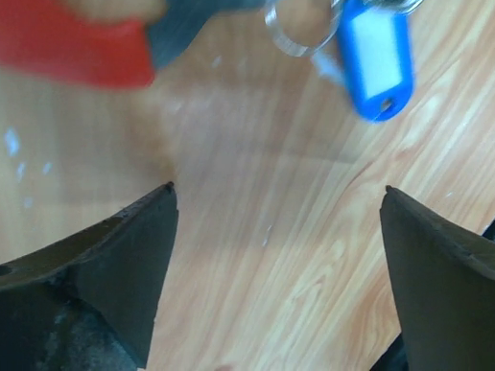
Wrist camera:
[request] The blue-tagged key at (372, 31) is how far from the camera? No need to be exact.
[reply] Depth: 5 inches.
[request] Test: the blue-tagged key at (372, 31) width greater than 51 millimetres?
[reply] no
